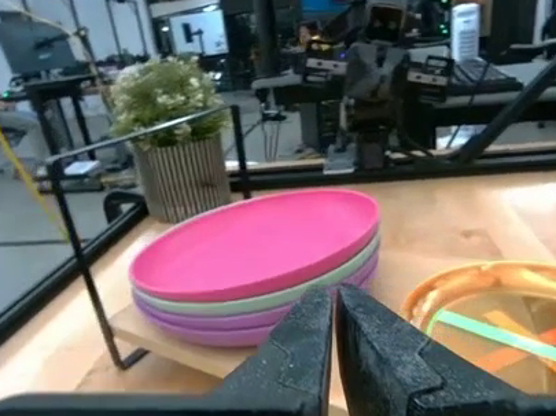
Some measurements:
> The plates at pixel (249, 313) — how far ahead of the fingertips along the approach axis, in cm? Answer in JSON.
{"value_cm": 13.8}
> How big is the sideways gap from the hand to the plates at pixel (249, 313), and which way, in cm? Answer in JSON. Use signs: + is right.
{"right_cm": -3.7}
